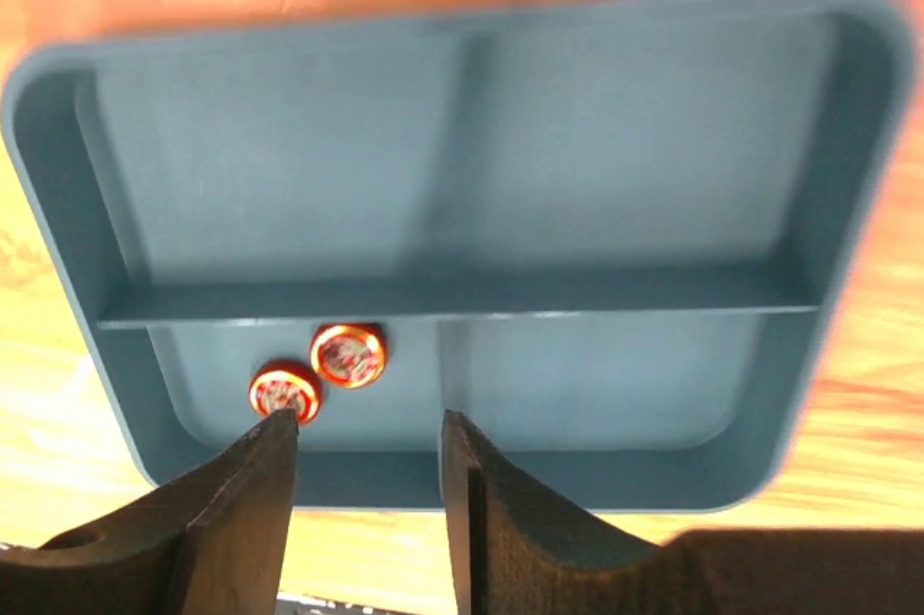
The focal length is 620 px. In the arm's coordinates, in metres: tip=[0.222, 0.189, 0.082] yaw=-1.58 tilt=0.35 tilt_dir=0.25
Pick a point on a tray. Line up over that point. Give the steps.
Tray: at (558, 187)
Where the gripper would land: (393, 302)
Error right in the image ≈ 0.049 m
Error up in the image ≈ 0.040 m
Image right, in the arm's axes = (cos(yaw), sin(yaw)) = (cos(-1.58), sin(-1.58)) = (-0.009, -1.000)
Image up, in the arm's axes = (-sin(yaw), cos(yaw)) = (1.000, -0.009)
Move = error right × image right + error up × image up = 0.049 × (-0.009, -1.000) + 0.040 × (1.000, -0.009) = (0.040, -0.049) m
Goal = tip + move = (0.222, 0.189) + (0.040, -0.049) = (0.262, 0.140) m
Distance to move = √(0.040² + (-0.049)²) = 0.063 m
Lined up before moving (within 0.02 m)? 0.063 ≥ 0.02, so no
